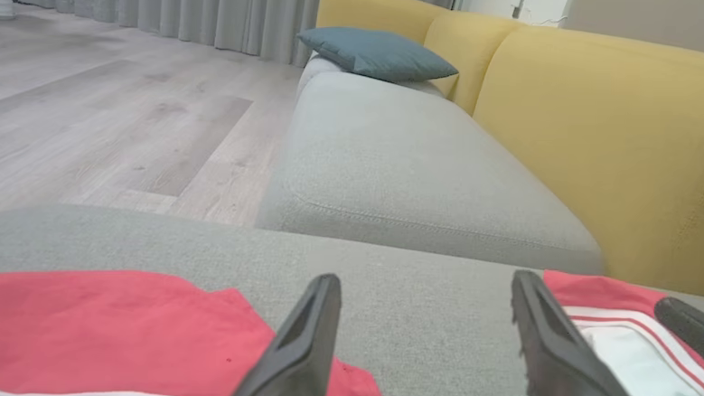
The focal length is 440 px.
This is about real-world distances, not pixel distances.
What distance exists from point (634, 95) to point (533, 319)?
86.9 cm

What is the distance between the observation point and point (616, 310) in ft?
1.053

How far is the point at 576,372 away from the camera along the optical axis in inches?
2.64

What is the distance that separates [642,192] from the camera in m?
0.683

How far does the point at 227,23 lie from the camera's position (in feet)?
11.734

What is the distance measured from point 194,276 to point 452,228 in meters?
0.387

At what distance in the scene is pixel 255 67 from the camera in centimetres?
328.5

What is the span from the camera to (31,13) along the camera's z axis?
127.38 inches

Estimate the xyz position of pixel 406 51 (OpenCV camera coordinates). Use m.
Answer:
(0.214, -0.563, 1.768)

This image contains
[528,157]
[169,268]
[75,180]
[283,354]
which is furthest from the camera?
[75,180]

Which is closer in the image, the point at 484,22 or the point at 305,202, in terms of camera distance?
the point at 305,202

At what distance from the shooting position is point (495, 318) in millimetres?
356

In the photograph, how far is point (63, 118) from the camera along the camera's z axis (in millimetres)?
1646

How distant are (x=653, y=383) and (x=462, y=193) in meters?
0.465

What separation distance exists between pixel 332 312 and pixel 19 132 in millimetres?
1701

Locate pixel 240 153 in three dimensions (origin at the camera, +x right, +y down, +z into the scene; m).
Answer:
(-0.387, -0.154, 1.677)

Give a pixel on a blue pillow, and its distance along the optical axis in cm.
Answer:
[379,54], 167.1 cm

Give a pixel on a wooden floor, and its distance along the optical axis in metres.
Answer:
(24, 112), 1.626 metres

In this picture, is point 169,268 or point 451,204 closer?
point 169,268
